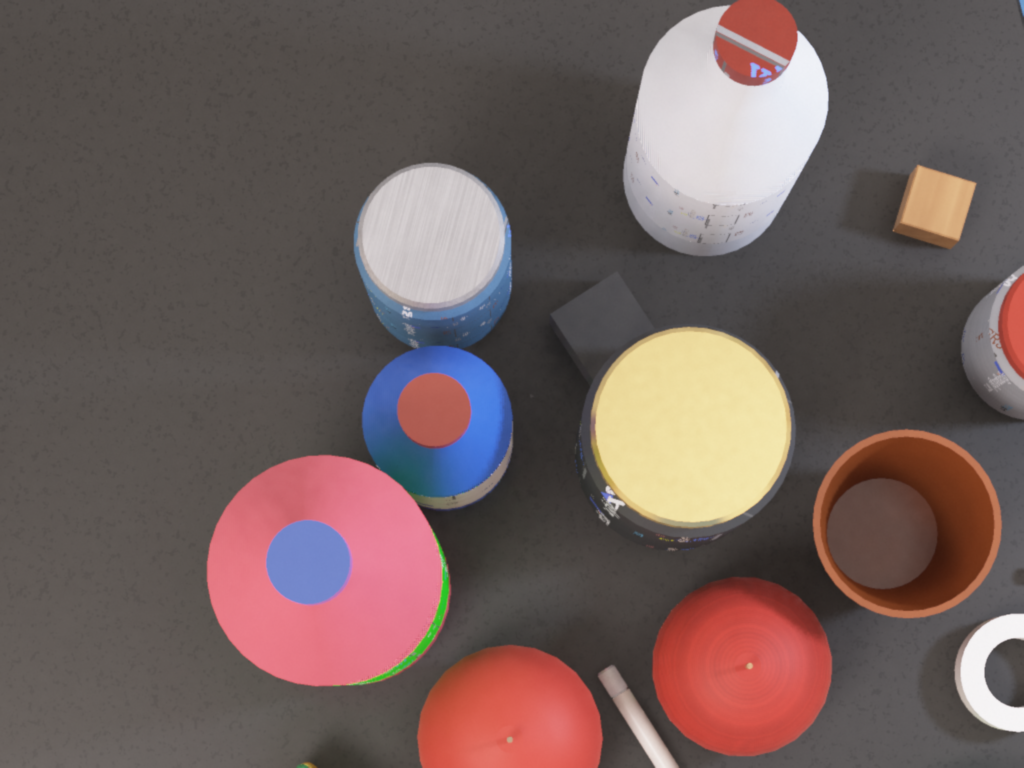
Q: Any idea how far pixel (365, 475) is from the jar seen at (684, 436)? In m, please.
A: 0.16 metres
Q: How much further from the camera does pixel (762, 557) appear to be than the bottle seen at (723, 126)? In m, please.
A: 0.21 metres
Q: Estimate how far from the lens pixel (398, 652) is. In m, please.
A: 1.13 metres
Q: What's the as-the-crow-flies distance from the bottle seen at (723, 126) to the cup seen at (907, 523)? In m, please.
A: 0.28 metres
Q: Is the cup seen at (907, 523) nearer than 0.7 metres to the camera or not? True or false?
A: false
Q: What distance is the block seen at (934, 207) from the camera at? In m, please.
A: 1.36 metres
